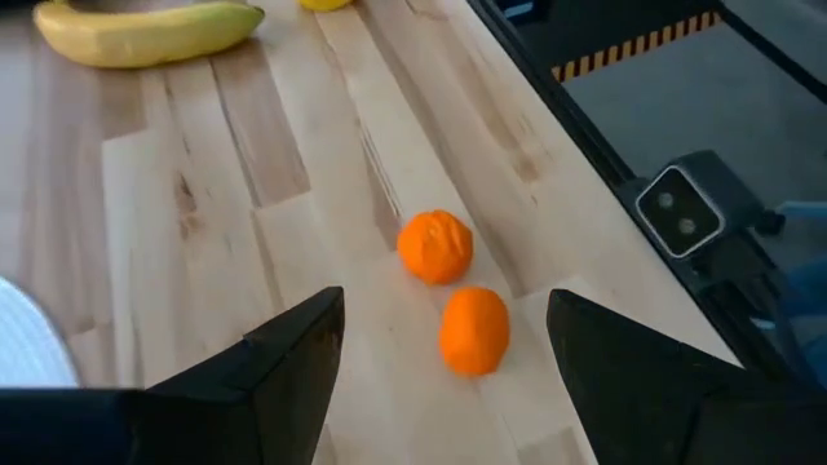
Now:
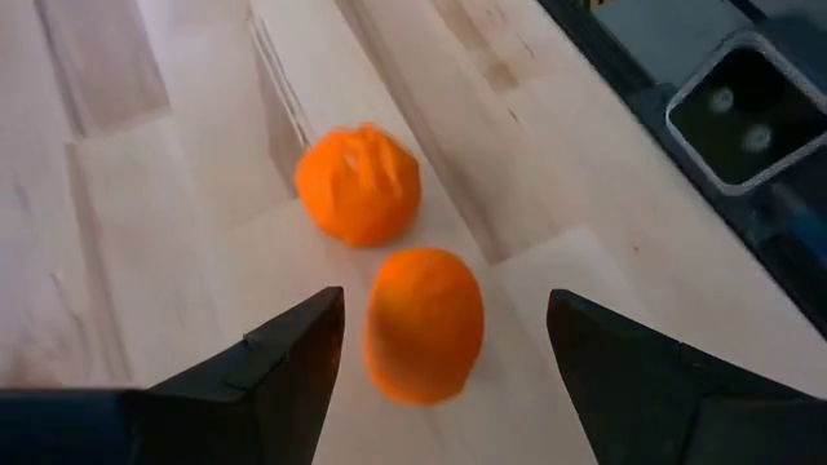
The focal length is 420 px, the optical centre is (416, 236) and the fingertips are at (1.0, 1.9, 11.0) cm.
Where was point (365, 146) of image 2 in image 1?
[441, 225]
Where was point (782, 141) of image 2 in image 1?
[699, 230]
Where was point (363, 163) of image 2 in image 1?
[440, 235]
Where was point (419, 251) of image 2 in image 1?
[471, 288]
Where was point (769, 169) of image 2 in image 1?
[695, 247]
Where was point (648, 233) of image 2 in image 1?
[621, 281]
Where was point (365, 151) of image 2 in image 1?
[441, 228]
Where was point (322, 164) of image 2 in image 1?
[415, 234]
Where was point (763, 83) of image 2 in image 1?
[687, 194]
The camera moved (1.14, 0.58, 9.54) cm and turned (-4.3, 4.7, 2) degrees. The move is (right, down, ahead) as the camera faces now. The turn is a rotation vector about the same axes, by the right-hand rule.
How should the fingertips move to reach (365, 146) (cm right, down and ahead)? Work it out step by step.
Same point in image 1: (441, 225)
Lens distortion: small
With the camera's turn undone = (441, 225) rotated by (4.3, -4.7, -2) degrees = (406, 193)
Parallax in y = 193 - 146 = 47 px
Pixels from centre = 193 - 236 = -43 px
Depth = (focal length * move down - pixels from centre * move ahead) / parallax = (420 * 0.58 - (-43) * 9.54) / 47 = (243.6 - (-410.22)) / 47 = 653.82 / 47 = 13.9 cm
Right of the camera = (x - centre x) * depth / focal length = (365 - 416) * 13.9 / 420 = -1.7 cm
Down from the camera = (y - centre y) * depth / focal length = (146 - 236) * 13.9 / 420 = -3.0 cm
Offset = (right, down, depth) - fingertips = (-1.7, -3.0, 13.9) - (1.0, 1.9, 11.0) = (-2.7, -4.9, 2.9) cm
Would the fingertips close on that exact spot? no
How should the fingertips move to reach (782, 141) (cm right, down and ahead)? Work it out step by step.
Same point in image 1: (699, 230)
Lens distortion: small
With the camera's turn undone = (699, 230) rotated by (4.3, -4.7, -2) degrees = (652, 191)
Parallax in x = 652 - 782 = -130 px
Pixels from centre = 652 - 416 = 236 px
Depth = (focal length * move right - pixels from centre * move ahead) / parallax = (420 * 1.14 - 236 * 9.54) / (-130) = (478.8 - 2251.44) / (-130) = -1772.64 / (-130) = 13.6 cm
Right of the camera ≈ 12.0 cm
Down from the camera ≈ -3.1 cm
Offset = (right, down, depth) - fingertips = (12.0, -3.1, 13.6) - (1.0, 1.9, 11.0) = (11.0, -5.0, 2.6) cm
Would the fingertips close on that exact spot? no
